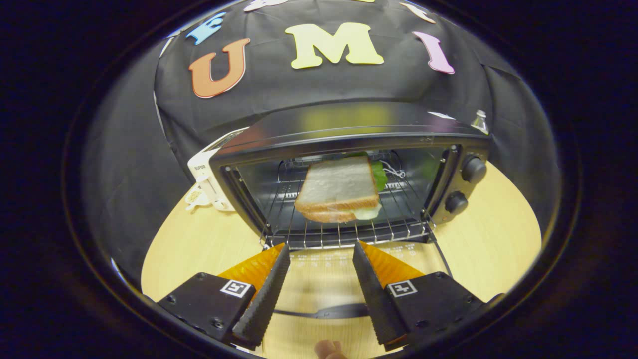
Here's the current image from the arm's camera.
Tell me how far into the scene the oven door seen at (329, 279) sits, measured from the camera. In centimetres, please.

19.3 cm.

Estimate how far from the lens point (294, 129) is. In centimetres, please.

15.8 cm.

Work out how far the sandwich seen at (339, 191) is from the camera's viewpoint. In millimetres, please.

199 mm.

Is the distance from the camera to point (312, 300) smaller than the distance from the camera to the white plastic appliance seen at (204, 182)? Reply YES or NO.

YES.

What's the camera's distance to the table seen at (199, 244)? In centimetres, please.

24.3 cm.

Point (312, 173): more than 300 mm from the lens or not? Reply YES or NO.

NO.

